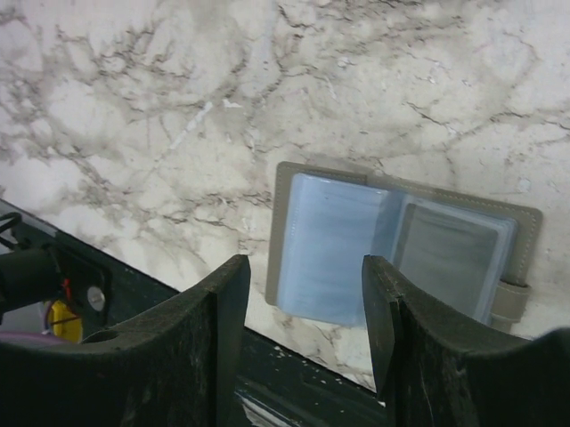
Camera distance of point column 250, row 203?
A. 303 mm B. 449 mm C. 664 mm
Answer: A
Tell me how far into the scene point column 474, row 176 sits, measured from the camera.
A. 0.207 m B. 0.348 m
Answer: A
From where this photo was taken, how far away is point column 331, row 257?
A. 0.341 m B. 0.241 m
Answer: B
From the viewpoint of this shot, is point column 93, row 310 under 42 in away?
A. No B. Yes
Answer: B
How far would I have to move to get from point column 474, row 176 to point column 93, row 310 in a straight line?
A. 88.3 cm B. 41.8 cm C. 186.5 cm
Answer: B
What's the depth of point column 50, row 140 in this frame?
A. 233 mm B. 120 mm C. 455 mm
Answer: C
